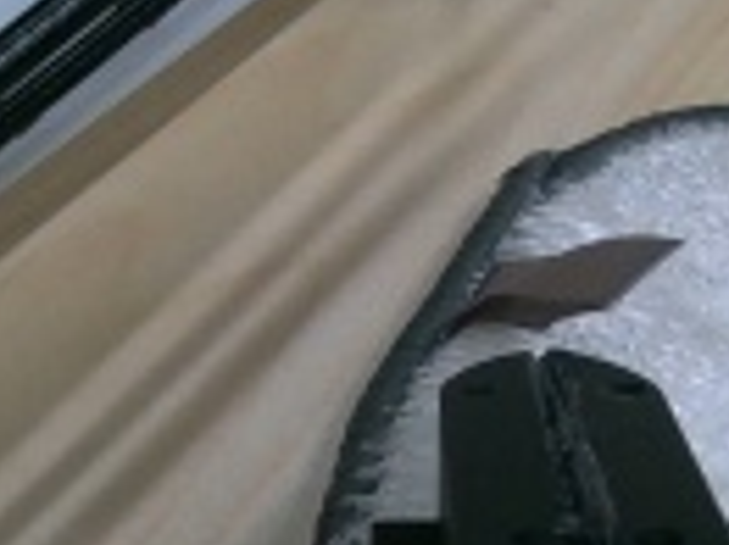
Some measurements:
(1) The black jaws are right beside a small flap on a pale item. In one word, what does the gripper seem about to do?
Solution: Grasp
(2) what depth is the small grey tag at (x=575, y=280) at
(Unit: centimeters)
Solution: 13.2
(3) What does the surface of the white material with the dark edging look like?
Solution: It looks fuzzy, with small fibres showing along its edge.
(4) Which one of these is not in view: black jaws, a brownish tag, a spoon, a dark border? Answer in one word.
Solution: Spoon
